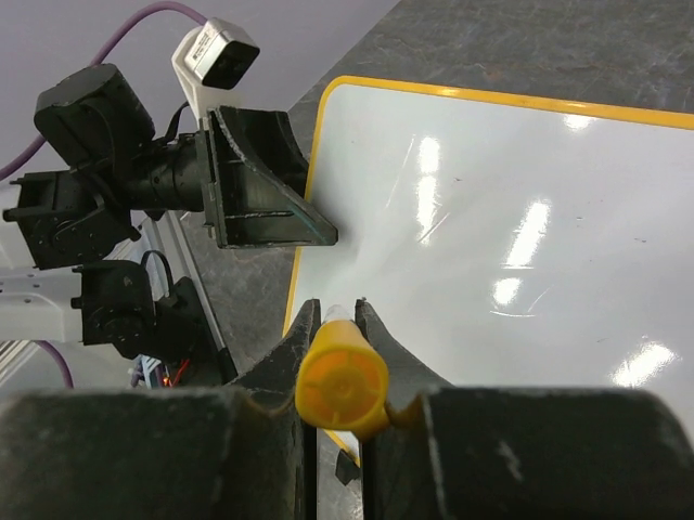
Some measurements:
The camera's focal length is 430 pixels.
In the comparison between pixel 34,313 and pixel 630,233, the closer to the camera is pixel 630,233.
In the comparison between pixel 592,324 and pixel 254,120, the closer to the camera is pixel 592,324.
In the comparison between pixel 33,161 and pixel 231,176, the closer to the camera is pixel 231,176.
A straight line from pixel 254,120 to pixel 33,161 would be 458 millimeters long.
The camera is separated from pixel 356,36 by 670 millimeters.
